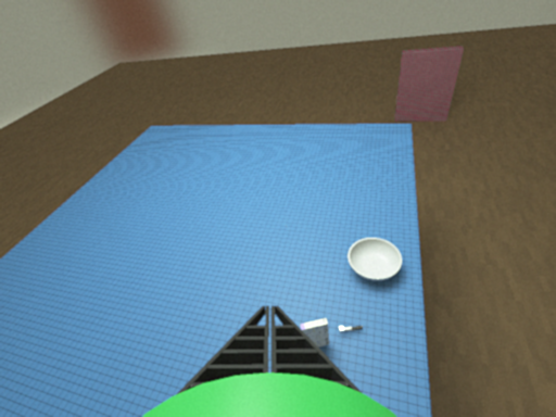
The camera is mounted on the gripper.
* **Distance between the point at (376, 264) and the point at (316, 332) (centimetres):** 21.6 centimetres
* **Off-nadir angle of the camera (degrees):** 48 degrees
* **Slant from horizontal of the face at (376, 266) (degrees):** 0 degrees
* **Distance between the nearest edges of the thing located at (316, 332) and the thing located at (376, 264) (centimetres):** 13.2 centimetres
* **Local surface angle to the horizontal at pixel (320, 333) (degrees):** 90 degrees
